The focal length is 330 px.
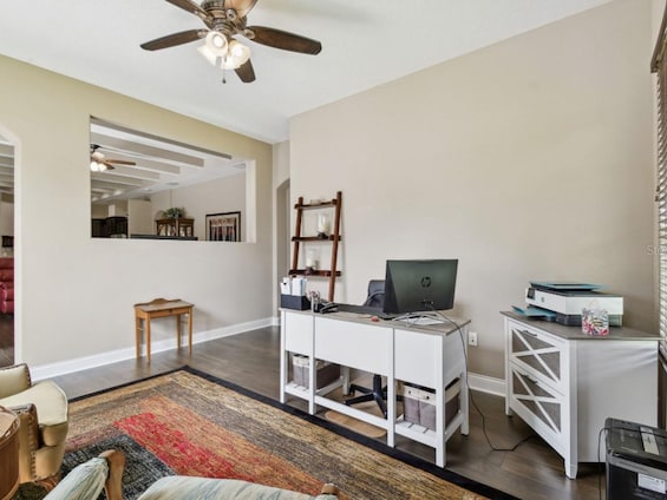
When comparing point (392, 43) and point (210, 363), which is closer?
point (392, 43)

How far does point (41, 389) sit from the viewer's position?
6.28 feet

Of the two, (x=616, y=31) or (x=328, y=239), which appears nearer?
(x=616, y=31)

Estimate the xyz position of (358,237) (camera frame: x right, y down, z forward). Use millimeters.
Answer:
(281, -142, 3824)

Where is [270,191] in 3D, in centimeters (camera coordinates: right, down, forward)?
(-102, -95, 544)

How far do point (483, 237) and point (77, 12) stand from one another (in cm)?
364

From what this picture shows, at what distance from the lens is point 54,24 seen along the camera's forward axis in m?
2.58

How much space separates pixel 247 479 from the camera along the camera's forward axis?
1.77 meters

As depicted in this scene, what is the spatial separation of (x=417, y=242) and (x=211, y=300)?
9.62 ft

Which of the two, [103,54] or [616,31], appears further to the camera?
[103,54]

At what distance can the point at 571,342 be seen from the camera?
180 centimetres

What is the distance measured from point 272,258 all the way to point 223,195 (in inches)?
95.3

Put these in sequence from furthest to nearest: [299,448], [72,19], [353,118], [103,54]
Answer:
[353,118]
[103,54]
[72,19]
[299,448]

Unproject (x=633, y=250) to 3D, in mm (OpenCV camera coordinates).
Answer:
(2077, 4, 2344)

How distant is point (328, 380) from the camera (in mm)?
2701

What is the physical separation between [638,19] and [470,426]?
3.06m

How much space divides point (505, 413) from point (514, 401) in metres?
0.24

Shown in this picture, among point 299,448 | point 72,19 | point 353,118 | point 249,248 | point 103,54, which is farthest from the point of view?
point 249,248

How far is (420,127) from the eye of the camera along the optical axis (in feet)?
10.9

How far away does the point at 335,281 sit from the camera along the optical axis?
159 inches

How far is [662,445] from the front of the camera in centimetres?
133

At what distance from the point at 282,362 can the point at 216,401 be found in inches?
24.9

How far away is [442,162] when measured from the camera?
3187mm
